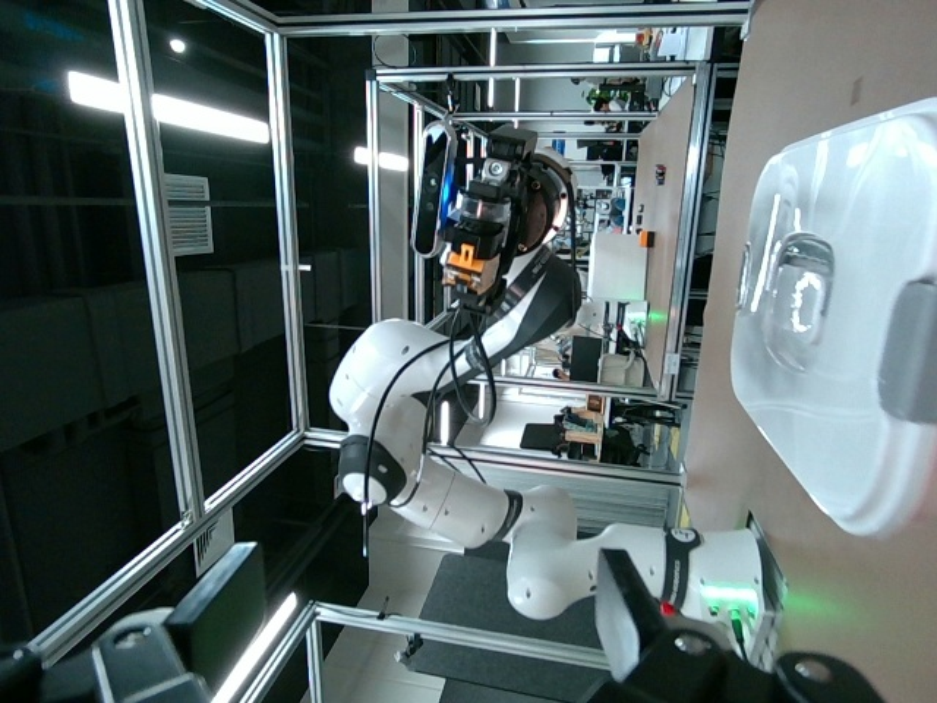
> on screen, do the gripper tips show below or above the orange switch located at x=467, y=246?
In the photo, the gripper tips are below the orange switch located at x=467, y=246.
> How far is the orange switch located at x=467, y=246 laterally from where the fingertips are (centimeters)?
1.0 cm right or so.
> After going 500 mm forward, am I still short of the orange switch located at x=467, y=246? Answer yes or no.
no
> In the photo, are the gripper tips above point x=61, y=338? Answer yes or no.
No.
